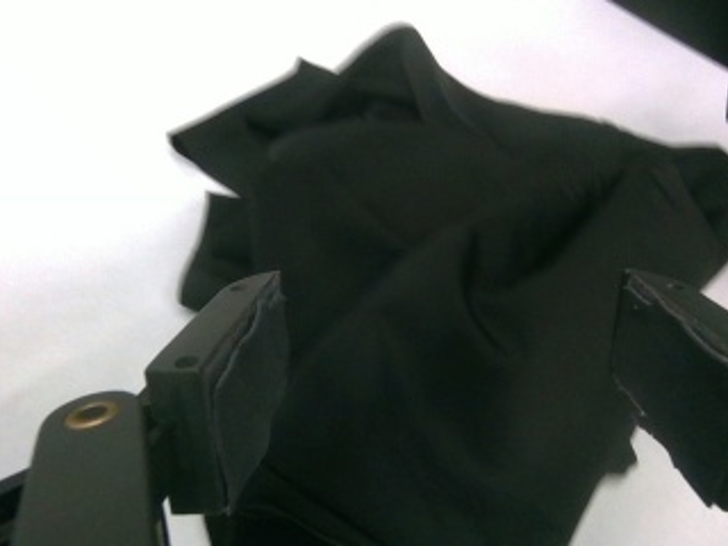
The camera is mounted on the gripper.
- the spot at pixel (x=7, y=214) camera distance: 7.5 in
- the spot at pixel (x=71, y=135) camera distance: 8.7 in
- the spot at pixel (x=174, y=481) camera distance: 2.7 in
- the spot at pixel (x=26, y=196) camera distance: 7.8 in
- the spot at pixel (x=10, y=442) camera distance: 5.7 in
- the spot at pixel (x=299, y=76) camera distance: 10.8 in
